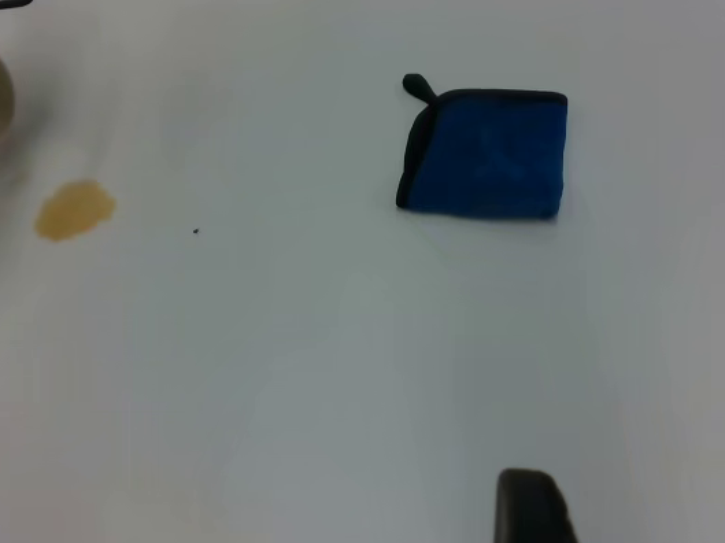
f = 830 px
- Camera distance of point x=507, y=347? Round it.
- Estimated at 53 centimeters.
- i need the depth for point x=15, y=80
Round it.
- I'd say 70 centimeters.
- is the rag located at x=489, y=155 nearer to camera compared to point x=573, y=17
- Yes
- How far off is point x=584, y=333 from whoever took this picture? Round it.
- Point x=584, y=333 sits about 53 centimeters away.
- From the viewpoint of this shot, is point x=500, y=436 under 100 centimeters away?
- Yes
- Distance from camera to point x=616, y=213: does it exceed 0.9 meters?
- No
